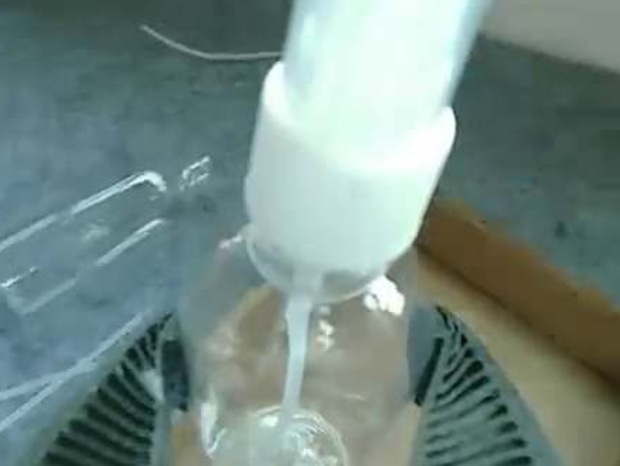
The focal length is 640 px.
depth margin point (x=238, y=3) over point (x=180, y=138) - 7.2 cm
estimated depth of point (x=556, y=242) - 32.1 cm
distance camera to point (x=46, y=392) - 28.6 cm
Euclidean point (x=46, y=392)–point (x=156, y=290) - 6.4 cm
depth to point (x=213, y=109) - 38.4 cm
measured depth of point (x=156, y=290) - 31.4 cm
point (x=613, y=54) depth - 37.8 cm
